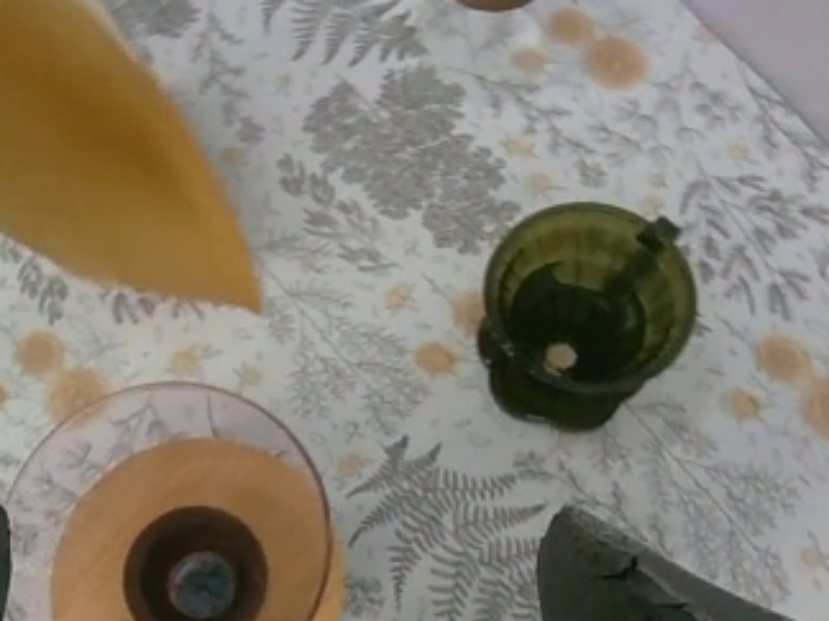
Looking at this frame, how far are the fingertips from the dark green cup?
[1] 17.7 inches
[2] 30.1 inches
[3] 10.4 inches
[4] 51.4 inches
[1]
